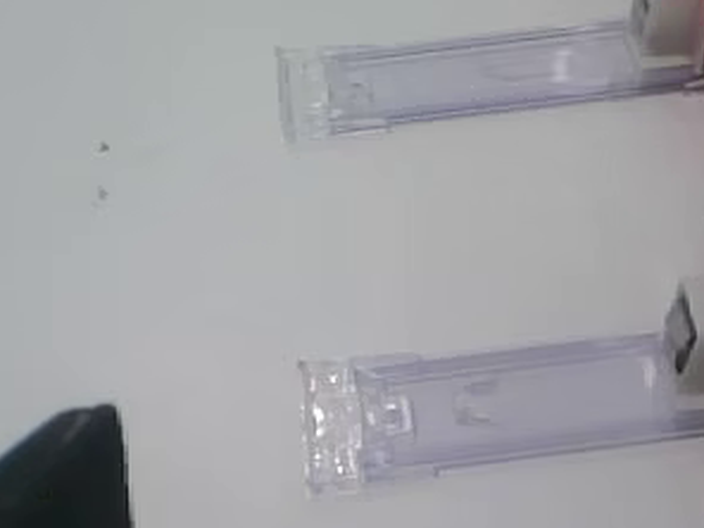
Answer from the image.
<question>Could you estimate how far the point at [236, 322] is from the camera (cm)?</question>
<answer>36.6 centimetres</answer>
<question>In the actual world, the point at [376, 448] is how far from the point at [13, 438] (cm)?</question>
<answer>10.6 centimetres</answer>
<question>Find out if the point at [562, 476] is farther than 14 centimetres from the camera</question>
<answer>Yes</answer>
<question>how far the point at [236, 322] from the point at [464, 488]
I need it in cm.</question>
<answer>8.8 centimetres</answer>
